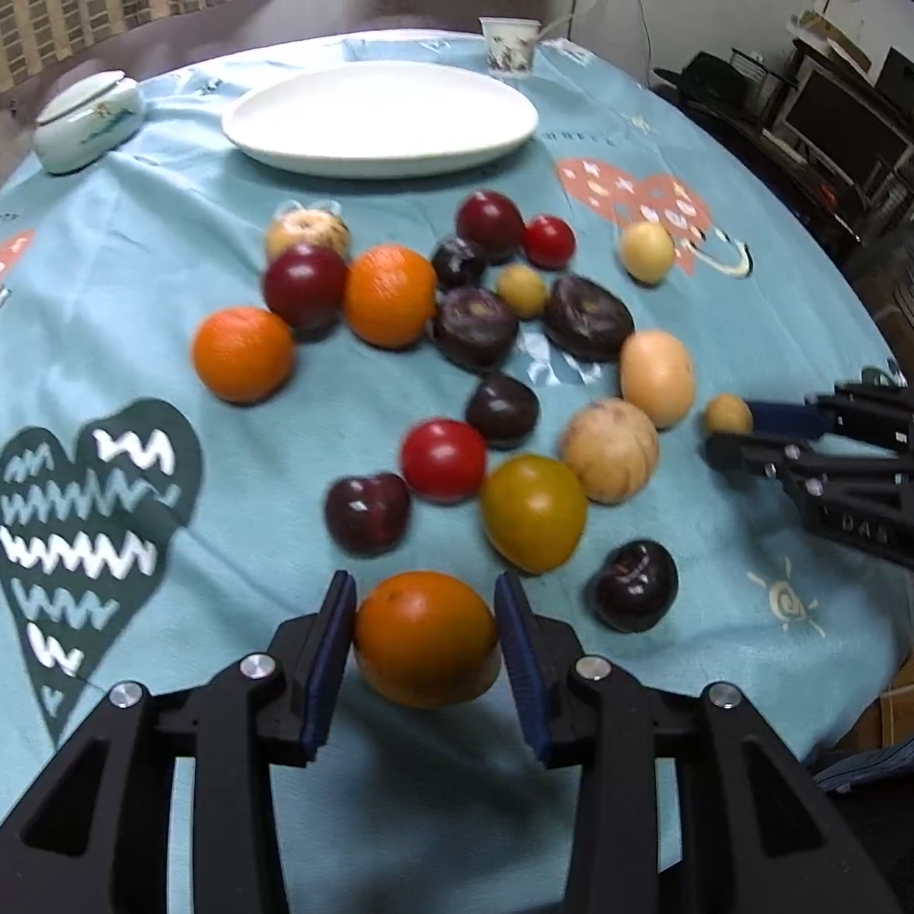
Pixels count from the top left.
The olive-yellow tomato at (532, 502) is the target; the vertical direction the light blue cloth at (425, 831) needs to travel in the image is up.
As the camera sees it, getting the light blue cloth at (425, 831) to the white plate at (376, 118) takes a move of 4 centimetres to the left, 43 centimetres up and 19 centimetres forward.
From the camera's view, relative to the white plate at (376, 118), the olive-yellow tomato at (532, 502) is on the right.
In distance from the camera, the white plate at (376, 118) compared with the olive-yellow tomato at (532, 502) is farther.
